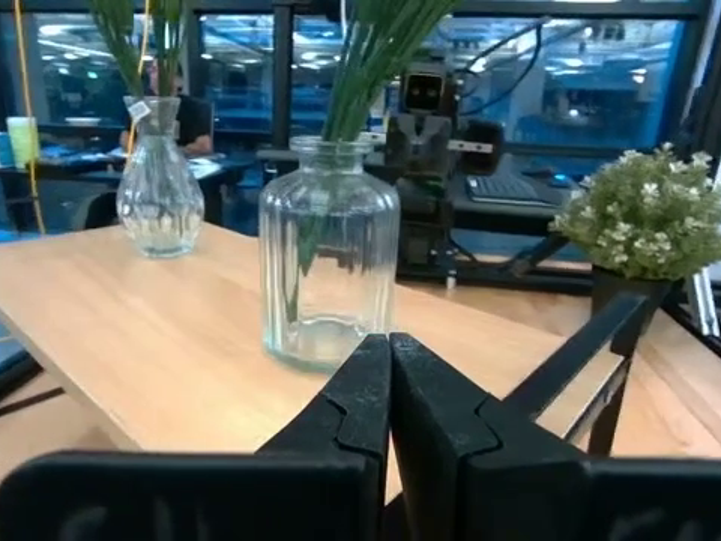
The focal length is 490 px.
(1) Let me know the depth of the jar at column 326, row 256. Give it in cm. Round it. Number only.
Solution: 21
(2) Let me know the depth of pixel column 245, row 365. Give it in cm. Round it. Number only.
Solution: 21
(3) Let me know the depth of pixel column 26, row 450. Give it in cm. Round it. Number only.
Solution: 35
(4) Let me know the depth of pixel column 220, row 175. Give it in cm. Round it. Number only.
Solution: 218
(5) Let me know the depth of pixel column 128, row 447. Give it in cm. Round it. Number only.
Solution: 17
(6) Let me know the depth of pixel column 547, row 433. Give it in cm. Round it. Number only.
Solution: 6
